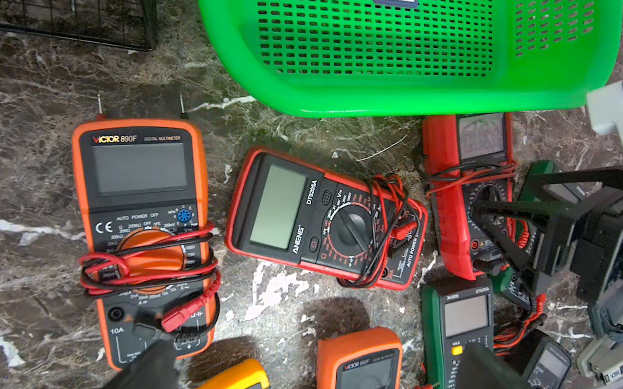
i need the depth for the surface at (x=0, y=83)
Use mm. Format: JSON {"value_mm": 212}
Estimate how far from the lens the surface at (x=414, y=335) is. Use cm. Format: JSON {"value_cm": 35.1}
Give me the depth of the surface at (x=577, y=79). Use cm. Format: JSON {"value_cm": 27.7}
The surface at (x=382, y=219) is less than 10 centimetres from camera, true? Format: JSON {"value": false}
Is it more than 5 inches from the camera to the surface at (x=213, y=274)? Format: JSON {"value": true}
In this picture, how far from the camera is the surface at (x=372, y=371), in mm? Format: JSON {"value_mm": 278}
